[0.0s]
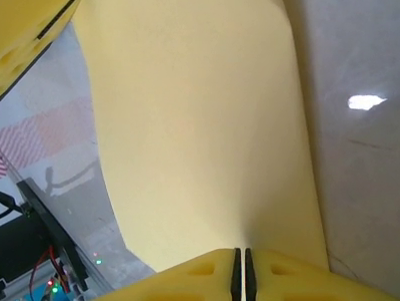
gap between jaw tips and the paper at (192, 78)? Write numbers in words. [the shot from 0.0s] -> Five centimetres
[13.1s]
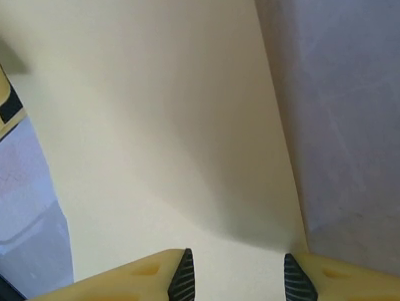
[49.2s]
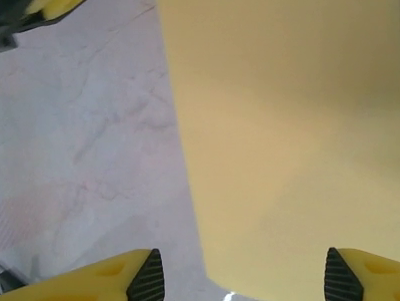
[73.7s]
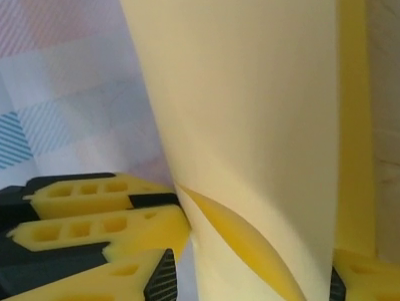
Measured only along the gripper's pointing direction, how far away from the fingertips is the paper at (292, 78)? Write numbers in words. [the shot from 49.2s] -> Six centimetres
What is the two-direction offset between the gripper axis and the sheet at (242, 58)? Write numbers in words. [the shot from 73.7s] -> Left by zero centimetres, up by four centimetres
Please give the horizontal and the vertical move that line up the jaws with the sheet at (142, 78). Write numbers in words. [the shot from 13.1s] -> Left by two centimetres, up by four centimetres
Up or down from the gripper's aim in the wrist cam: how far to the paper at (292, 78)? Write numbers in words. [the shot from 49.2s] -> Up by three centimetres
